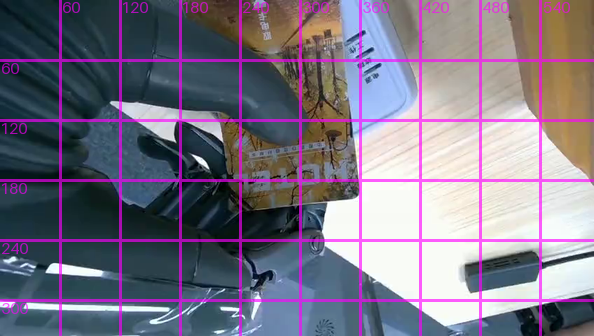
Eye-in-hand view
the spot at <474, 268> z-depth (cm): 36.7
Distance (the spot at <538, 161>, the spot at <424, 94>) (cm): 13.3
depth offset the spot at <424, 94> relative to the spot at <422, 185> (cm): -6.7
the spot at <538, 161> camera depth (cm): 24.7
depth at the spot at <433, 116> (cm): 20.9
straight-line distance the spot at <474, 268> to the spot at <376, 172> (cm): 22.6
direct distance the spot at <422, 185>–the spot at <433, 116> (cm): 7.6
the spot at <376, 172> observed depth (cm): 24.9
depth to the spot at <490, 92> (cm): 19.7
